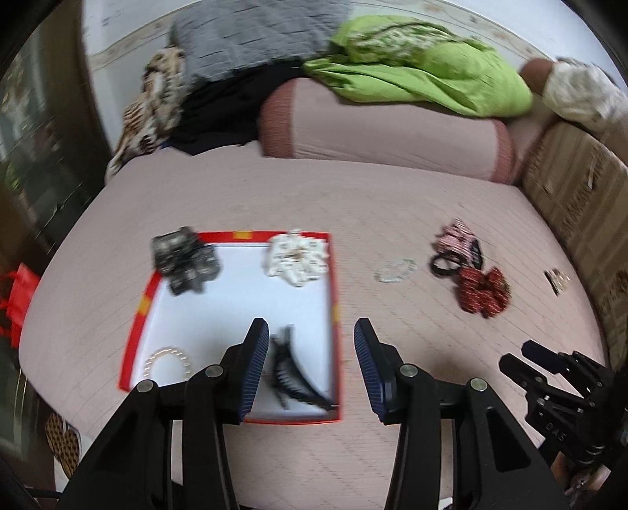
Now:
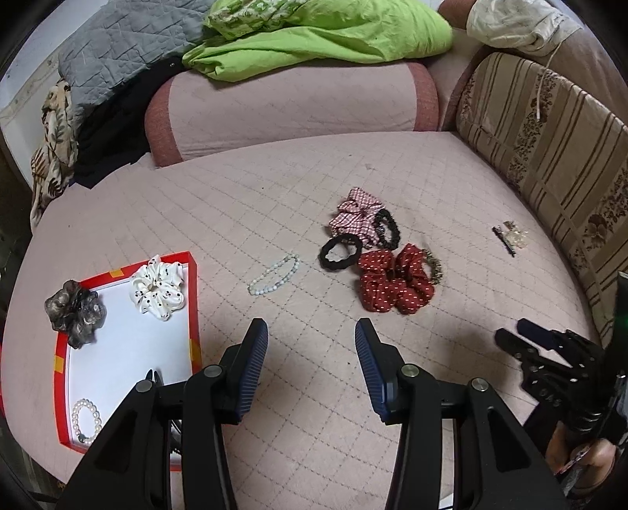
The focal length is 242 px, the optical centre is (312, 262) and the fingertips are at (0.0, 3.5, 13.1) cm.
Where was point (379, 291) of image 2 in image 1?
[475, 295]
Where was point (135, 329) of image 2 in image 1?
[259, 288]
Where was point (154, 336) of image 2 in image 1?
[284, 298]
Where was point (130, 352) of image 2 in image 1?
[250, 307]
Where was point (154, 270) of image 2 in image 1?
[295, 240]
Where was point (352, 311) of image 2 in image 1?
[453, 308]
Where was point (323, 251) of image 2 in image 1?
[432, 260]
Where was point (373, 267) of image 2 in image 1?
[469, 278]
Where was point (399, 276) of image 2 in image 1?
[487, 289]
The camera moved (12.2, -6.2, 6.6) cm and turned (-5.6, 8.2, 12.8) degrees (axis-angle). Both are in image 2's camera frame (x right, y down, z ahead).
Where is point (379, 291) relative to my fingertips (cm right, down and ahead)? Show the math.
Same point in image 1: (475, 295)
Lens distortion: noticeable, but triangulation still works here
Without the rotation = (475, 295) rotated by (5.6, -8.2, -12.8) degrees = (429, 239)
Shift in y = 239 - 291 = -52 px
Pixels from centre = 239 - 262 = -23 px
Depth = (focal length * move down - pixels from centre * move ahead) / shift = (242 * (-6.2) - (-23) * 6.6) / (-52) = (-1500.4 - (-151.8)) / (-52) = -1348.6 / (-52) = 25.9 cm
Right of the camera ≈ 7.5 cm
Down from the camera ≈ 3.2 cm
Offset = (right, down, depth) - fingertips = (7.5, 3.2, 25.9) - (0.0, 3.5, 13.1) = (7.5, -0.3, 12.8) cm
Is that point where the fingertips would close? no
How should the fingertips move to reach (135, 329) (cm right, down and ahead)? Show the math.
Same point in image 1: (259, 288)
Lens distortion: too large to triangulate
Depth by eye ≈ 24.5 cm
Right of the camera ≈ -23.3 cm
Down from the camera ≈ 8.8 cm
Offset = (right, down, depth) - fingertips = (-23.3, 8.8, 24.5) - (0.0, 3.5, 13.1) = (-23.3, 5.3, 11.4) cm
Is that point where the fingertips would close? no
